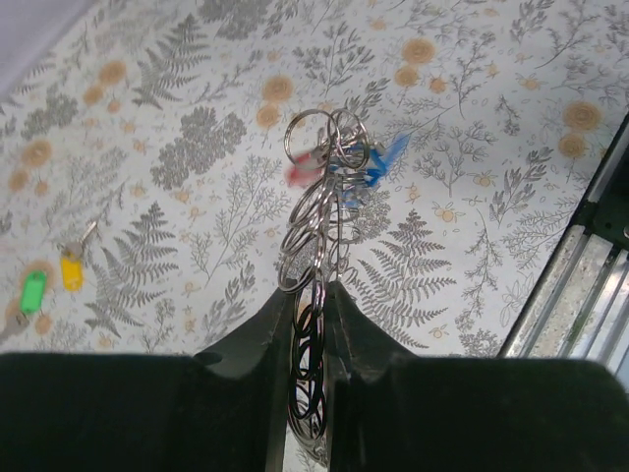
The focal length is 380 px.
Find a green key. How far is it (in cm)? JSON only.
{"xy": [33, 292], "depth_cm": 43.4}
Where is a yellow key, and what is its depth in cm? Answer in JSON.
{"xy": [70, 272], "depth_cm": 43.8}
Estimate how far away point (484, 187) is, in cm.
41.5
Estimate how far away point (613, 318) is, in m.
0.363
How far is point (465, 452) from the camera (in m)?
0.029
